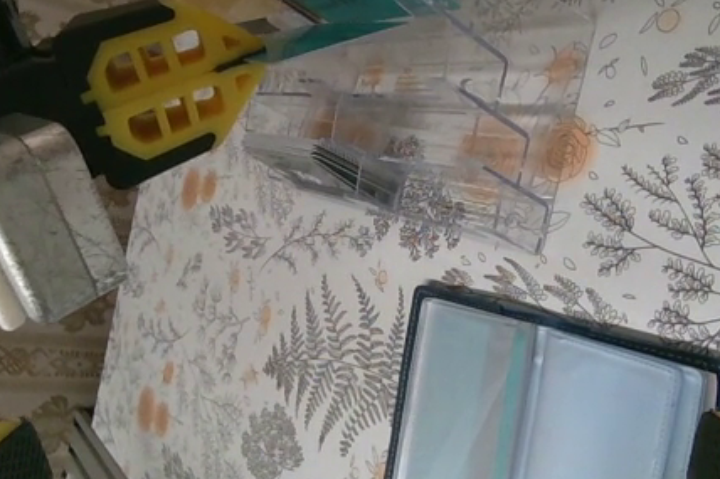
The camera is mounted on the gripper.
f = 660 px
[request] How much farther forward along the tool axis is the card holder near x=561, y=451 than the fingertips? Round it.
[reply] 11 centimeters
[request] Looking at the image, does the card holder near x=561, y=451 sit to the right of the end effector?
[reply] Yes
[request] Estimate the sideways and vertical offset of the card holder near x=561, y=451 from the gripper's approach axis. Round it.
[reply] Right: 7 centimeters; down: 12 centimeters
